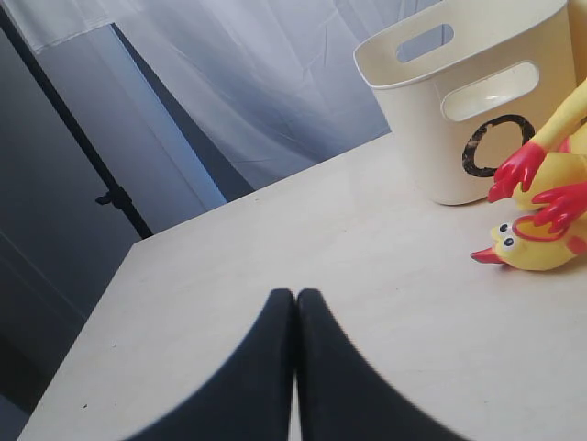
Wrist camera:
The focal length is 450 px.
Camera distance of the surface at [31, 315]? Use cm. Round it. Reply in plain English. From the viewpoint of this photo, the surface at [31, 315] is 124cm away.
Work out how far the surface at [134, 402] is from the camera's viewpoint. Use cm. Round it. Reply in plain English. The estimated depth of the surface at [134, 402] from the camera is 43cm.
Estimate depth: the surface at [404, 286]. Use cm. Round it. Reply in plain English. The distance from the camera to the surface at [404, 286] is 40cm.
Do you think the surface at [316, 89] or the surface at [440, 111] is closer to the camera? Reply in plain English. Looking at the surface at [316, 89] and the surface at [440, 111], the camera sits closer to the surface at [440, 111].
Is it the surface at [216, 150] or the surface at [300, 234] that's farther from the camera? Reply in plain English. In this photo, of the surface at [216, 150] and the surface at [300, 234], the more distant one is the surface at [216, 150].
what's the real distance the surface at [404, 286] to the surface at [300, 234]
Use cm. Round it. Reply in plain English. From the surface at [404, 286] to the surface at [300, 234] it is 18cm.
